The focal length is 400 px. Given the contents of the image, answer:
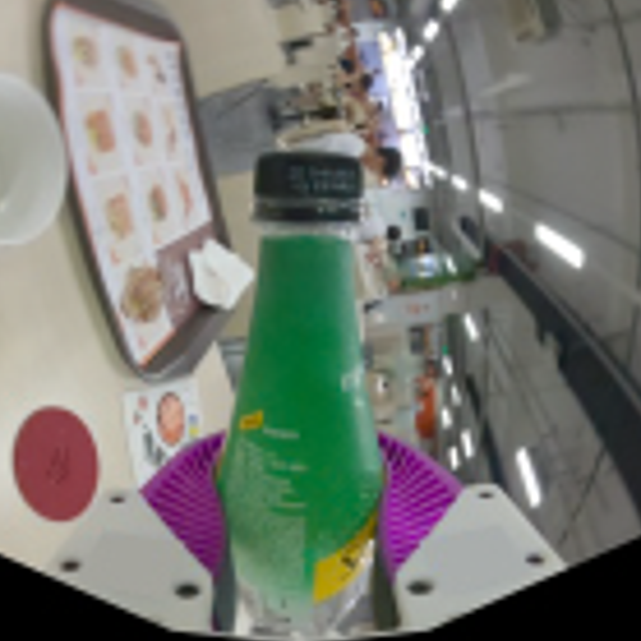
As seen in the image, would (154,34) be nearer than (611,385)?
Yes

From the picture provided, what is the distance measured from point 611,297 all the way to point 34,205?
15.589ft

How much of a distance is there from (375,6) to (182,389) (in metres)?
7.722

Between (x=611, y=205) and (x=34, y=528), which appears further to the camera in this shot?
(x=611, y=205)

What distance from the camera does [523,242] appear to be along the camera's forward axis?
18.542 ft

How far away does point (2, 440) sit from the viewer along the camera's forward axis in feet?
0.625

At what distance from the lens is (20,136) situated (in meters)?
0.159

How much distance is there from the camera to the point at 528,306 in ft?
16.369

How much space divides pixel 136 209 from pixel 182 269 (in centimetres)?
10.4

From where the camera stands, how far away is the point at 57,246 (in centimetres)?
26.3

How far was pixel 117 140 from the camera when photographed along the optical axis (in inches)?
13.09

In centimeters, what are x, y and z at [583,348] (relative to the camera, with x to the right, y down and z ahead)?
(277.5, 36.4, 358.3)

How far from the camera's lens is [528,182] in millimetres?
4911

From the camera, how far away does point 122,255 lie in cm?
34.3

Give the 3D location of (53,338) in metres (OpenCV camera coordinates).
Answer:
(-0.199, 0.019, 0.254)

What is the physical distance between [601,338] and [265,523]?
473.8cm

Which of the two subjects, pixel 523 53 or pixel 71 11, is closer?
pixel 71 11

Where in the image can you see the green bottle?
[302,366]
